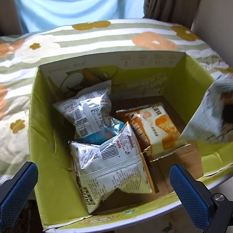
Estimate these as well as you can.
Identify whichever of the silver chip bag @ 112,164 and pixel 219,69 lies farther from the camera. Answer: pixel 219,69
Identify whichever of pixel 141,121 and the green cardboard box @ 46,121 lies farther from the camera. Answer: pixel 141,121
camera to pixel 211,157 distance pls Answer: 26.1 cm
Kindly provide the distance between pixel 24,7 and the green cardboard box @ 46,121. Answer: 129.8 cm
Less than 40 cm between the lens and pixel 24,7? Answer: no
